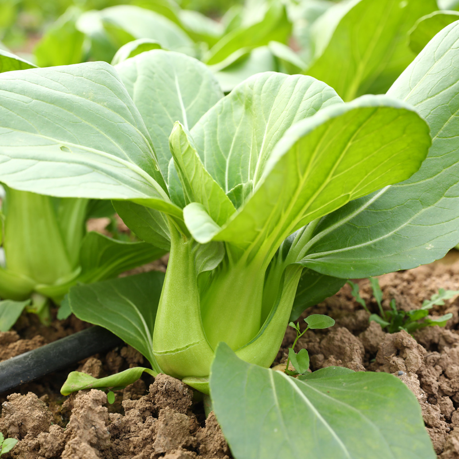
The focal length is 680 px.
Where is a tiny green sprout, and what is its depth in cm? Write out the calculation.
Position in the image: (405, 316)
Opposite edges: (356, 299), (452, 315)
Apparent span = √((452 − 356)² + (315 − 299)²) = 97 px
Real span ≈ 6.6 cm
Depth = focal length × real span ÷ apparent span = 680 × 6.6 ÷ 97 = 46.3 cm
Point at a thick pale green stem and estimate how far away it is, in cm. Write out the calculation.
Position in the image: (181, 316)
Opposite edges: (171, 225), (183, 376)
Apparent span = √((183 − 171)² + (376 − 225)²) = 151 px
Real span ≈ 8.8 cm
Depth = focal length × real span ÷ apparent span = 680 × 8.8 ÷ 151 = 39.6 cm
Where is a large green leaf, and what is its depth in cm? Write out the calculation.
Position in the image: (330, 167)
Opposite edges: (214, 240), (414, 112)
Apparent span = √((414 − 214)² + (240 − 112)²) = 237 px
Real span ≈ 12.2 cm
Depth = focal length × real span ÷ apparent span = 680 × 12.2 ÷ 237 = 35.0 cm
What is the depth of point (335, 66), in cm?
58.6
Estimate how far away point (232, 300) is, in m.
0.397
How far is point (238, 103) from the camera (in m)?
0.424
